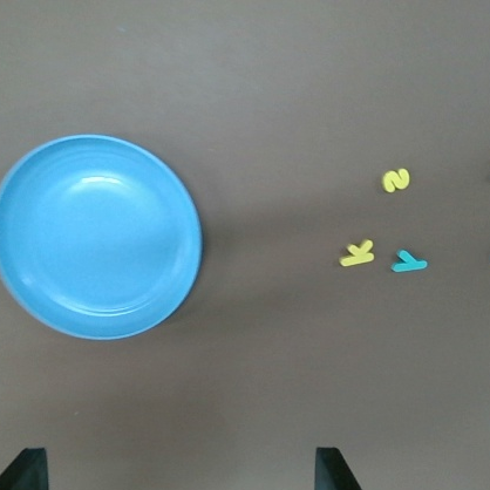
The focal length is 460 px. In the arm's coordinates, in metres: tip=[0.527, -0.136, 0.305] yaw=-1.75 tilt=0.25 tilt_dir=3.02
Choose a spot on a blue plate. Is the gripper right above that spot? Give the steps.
Blue plate: pixel (96, 239)
Spot straight below the gripper: (194, 254)
Offset right in the image ≈ -0.097 m
Offset up in the image ≈ 0.012 m
Image right, in the arm's axes = (cos(yaw), sin(yaw)) = (cos(-1.75), sin(-1.75)) = (-0.178, -0.984)
Image up, in the arm's axes = (-sin(yaw), cos(yaw)) = (0.984, -0.178)
Move = offset right · image right + offset up · image up = -0.097 · (-0.178, -0.984) + 0.012 · (0.984, -0.178) = (0.029, 0.093) m
Goal = tip + move = (0.527, -0.136) + (0.029, 0.093) = (0.556, -0.043) m
Length of the move = √(0.029² + 0.093²) = 0.097 m
Lined up (within 0.02 m)? 0.097 ≥ 0.02, so no
